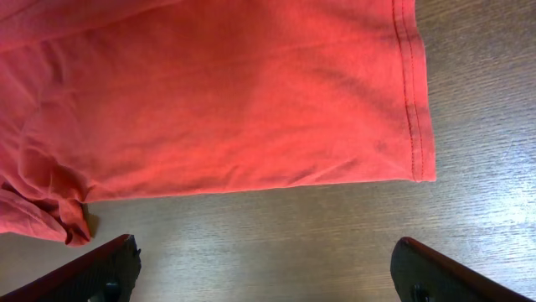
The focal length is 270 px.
Which gripper-frame move puts the fingers right at the cloth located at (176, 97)?
8.7 centimeters left; 0.9 centimeters up; 18.5 centimeters forward
